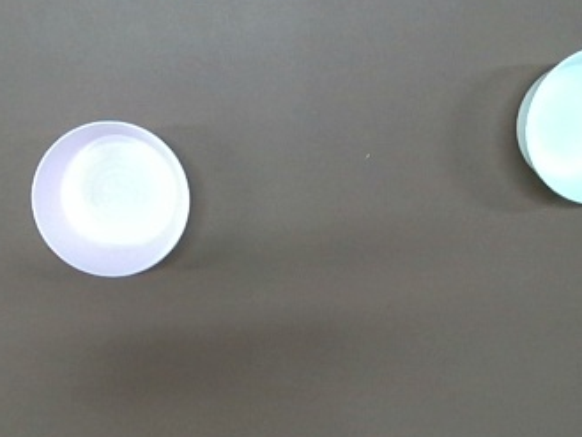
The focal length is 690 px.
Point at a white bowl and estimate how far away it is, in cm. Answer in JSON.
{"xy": [110, 197], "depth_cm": 56.2}
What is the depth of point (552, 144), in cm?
55.2
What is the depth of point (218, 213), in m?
0.57
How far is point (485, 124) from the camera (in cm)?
55.4
